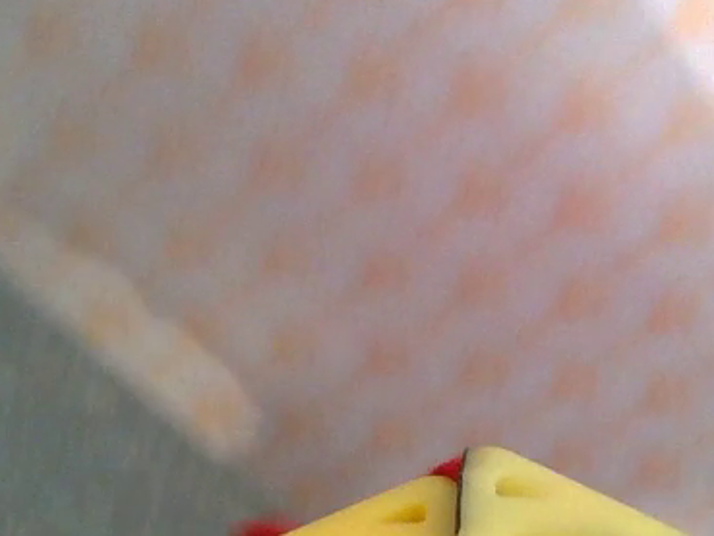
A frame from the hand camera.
Of point <115, 453> and point <467, 97>, the one sitting further away is point <115, 453>.
From the viewpoint of this photo, point <175, 0> is 65 centimetres away.
Point <713, 370> is at a depth of 72 centimetres.
